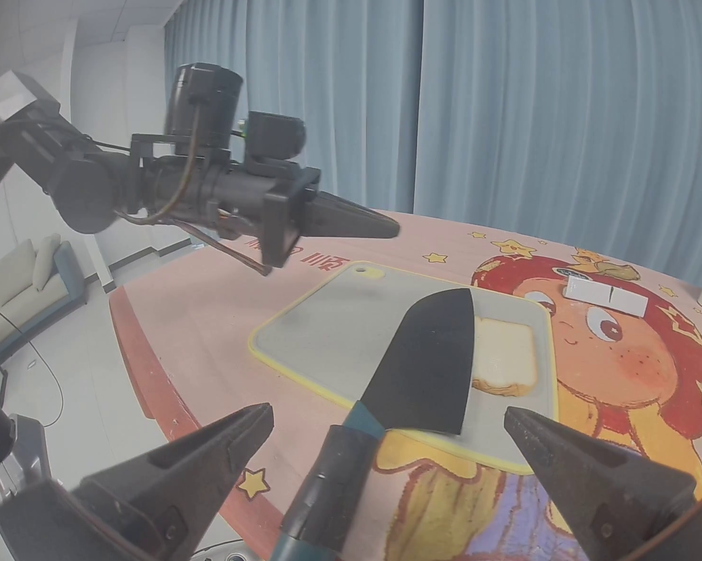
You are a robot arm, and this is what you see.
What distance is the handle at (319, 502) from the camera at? I'd say 9.1cm.
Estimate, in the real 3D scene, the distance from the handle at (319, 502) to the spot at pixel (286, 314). Estimated: 18.4cm.
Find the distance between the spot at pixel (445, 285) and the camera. The depth is 28.0cm.
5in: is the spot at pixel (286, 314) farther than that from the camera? Yes.
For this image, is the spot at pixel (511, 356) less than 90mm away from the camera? No.
